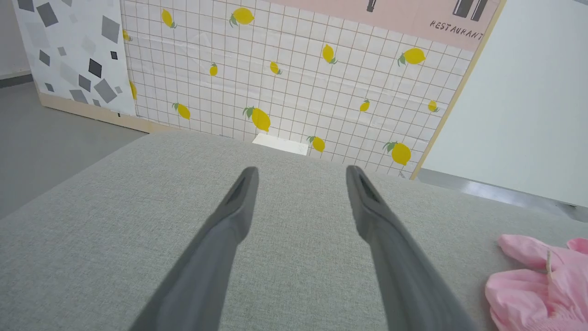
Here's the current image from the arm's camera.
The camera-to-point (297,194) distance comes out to 12 inches.
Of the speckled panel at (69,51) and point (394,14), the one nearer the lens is point (394,14).
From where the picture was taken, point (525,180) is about 43 inches away.
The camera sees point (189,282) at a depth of 2 inches.
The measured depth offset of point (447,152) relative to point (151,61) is 8 inches.
